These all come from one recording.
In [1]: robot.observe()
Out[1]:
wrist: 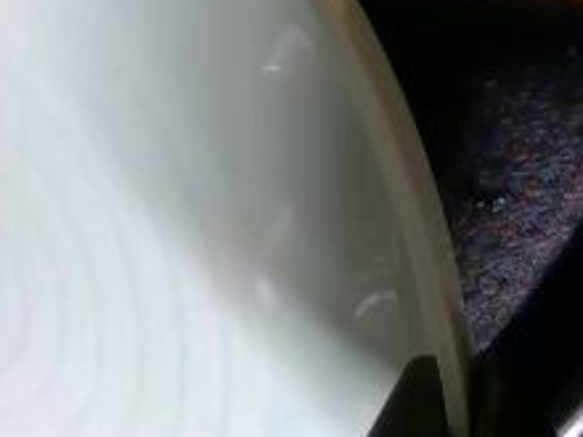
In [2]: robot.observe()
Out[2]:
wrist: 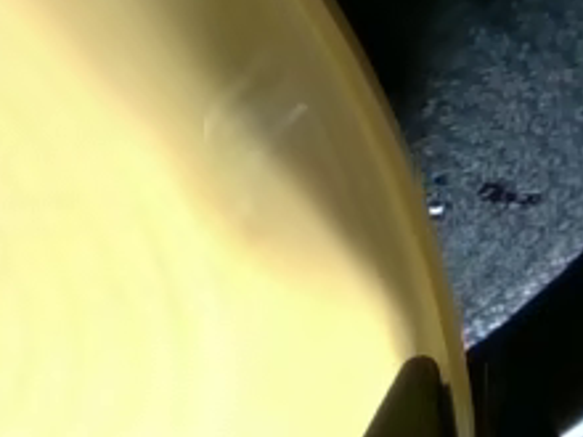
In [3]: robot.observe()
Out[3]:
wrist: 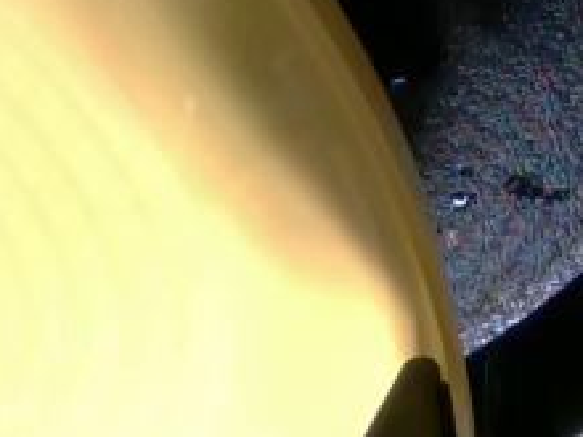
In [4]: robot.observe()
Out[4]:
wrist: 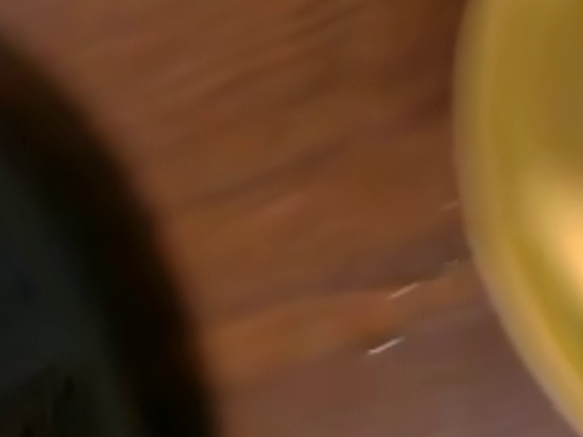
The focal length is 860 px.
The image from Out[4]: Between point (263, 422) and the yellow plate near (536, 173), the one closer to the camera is the yellow plate near (536, 173).
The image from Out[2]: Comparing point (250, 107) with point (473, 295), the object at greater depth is point (473, 295).
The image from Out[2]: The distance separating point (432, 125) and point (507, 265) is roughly 2.9 cm.
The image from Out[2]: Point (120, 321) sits 13.5 cm from the camera.
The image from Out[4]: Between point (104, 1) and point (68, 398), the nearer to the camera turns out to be point (68, 398).
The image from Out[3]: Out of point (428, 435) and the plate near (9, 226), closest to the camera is point (428, 435).
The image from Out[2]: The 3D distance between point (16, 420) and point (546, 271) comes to 8.9 cm.
